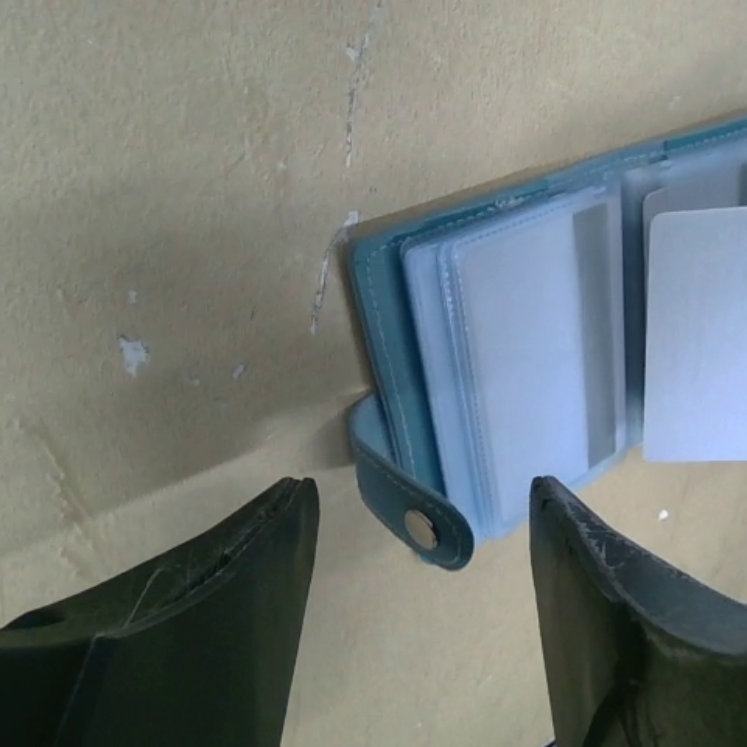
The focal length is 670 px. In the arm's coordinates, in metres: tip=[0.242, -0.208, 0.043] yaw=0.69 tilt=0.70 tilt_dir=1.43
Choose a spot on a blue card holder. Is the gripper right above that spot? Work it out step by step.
Blue card holder: at (710, 162)
Where the gripper would land: (421, 493)
Offset right in the picture ≈ 0.108 m
Offset up in the picture ≈ 0.066 m
Picture right, in the arm's axes = (cos(yaw), sin(yaw)) = (cos(0.69), sin(0.69)) = (0.771, 0.637)
Picture up, in the arm's axes = (-sin(yaw), cos(yaw)) = (-0.637, 0.771)
Move = offset right × picture right + offset up × picture up = 0.108 × (0.771, 0.637) + 0.066 × (-0.637, 0.771) = (0.041, 0.120) m
New position = tip + move = (0.242, -0.208) + (0.041, 0.120) = (0.283, -0.088) m
Length of the move = √(0.041² + 0.120²) = 0.127 m
Lined up (within 0.02 m)? 0.127 ≥ 0.02, so no
